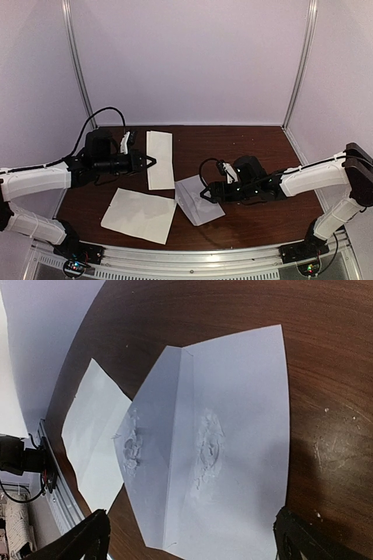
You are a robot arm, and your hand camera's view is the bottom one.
Horizontally, the envelope seen at 93,437 is offset from the gripper to the left.
The along-axis distance from the fingertips to the envelope seen at 93,437 works out to 189 millimetres.
